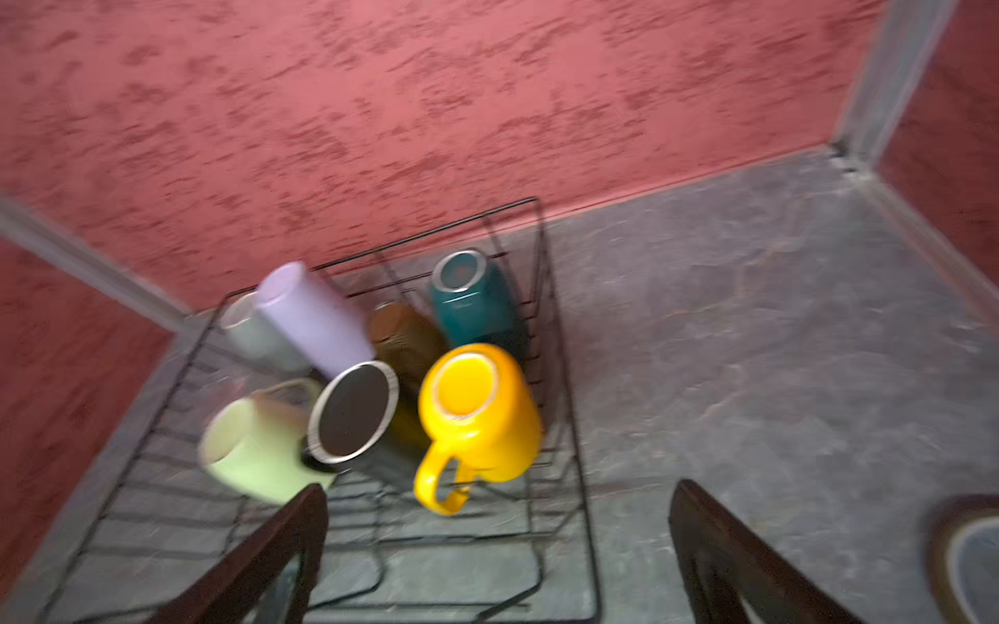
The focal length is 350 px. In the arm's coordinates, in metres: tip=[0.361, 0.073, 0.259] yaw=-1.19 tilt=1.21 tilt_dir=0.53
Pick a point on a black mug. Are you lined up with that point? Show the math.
Black mug: pixel (366, 430)
Going straight down, the gripper lands at: (605, 580)
Gap right in the image: about -0.147 m
Gap up in the image: about 0.084 m
Image right, in the arm's axes = (cos(yaw), sin(yaw)) = (cos(-1.19), sin(-1.19)) = (0.372, -0.928)
Image up, in the arm's axes = (-sin(yaw), cos(yaw)) = (0.928, 0.372)
Move = gap right * image right + gap up * image up = -0.147 * (0.372, -0.928) + 0.084 * (0.928, 0.372) = (0.023, 0.168) m
Goal = tip + move = (0.361, 0.073) + (0.023, 0.168) = (0.384, 0.241) m
Distance to move = sqrt(0.023^2 + 0.168^2) = 0.170 m
Lined up (within 0.02 m)? 0.170 >= 0.02, so no
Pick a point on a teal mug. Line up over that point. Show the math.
Teal mug: pixel (476, 310)
Going straight down, the gripper lands at: (605, 580)
Gap right in the image: about -0.058 m
Gap up in the image: about 0.168 m
Image right, in the arm's axes = (cos(yaw), sin(yaw)) = (cos(-1.19), sin(-1.19)) = (0.372, -0.928)
Image up, in the arm's axes = (-sin(yaw), cos(yaw)) = (0.928, 0.372)
Move = gap right * image right + gap up * image up = -0.058 * (0.372, -0.928) + 0.168 * (0.928, 0.372) = (0.134, 0.116) m
Goal = tip + move = (0.361, 0.073) + (0.134, 0.116) = (0.495, 0.189) m
Distance to move = sqrt(0.134^2 + 0.116^2) = 0.177 m
Lined up already (within 0.02 m)? 0.177 >= 0.02, so no
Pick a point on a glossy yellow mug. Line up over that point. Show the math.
Glossy yellow mug: pixel (480, 417)
Going straight down, the gripper lands at: (605, 580)
Gap right in the image: about -0.052 m
Gap up in the image: about 0.078 m
Image right, in the arm's axes = (cos(yaw), sin(yaw)) = (cos(-1.19), sin(-1.19)) = (0.372, -0.928)
Image up, in the arm's axes = (-sin(yaw), cos(yaw)) = (0.928, 0.372)
Move = gap right * image right + gap up * image up = -0.052 * (0.372, -0.928) + 0.078 * (0.928, 0.372) = (0.053, 0.077) m
Goal = tip + move = (0.361, 0.073) + (0.053, 0.077) = (0.414, 0.150) m
Distance to move = sqrt(0.053^2 + 0.077^2) = 0.093 m
Lined up already (within 0.02 m)? 0.093 >= 0.02, so no
